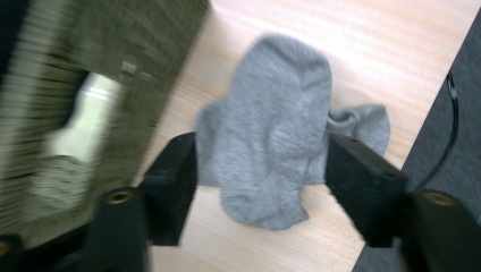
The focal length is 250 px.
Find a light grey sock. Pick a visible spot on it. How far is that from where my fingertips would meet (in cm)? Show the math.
Where the fingertips would meet: pixel (259, 150), depth: about 11.2 cm
Light grey sock: pixel (262, 128), depth: about 18.8 cm
Forward = object depth - fingertip depth = 18.8 - 11.2 = 7.6 cm
Right of the fingertips: about 0.8 cm
Down from the fingertips: about -1.2 cm
Straight-line distance = sqrt(forward^2 + right^2 + down^2) = sqrt(7.6^2 + 0.8^2 + (-1.2)^2) = 7.7 cm
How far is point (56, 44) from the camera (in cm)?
9.3
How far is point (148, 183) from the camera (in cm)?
6.9
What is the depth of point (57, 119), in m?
0.107
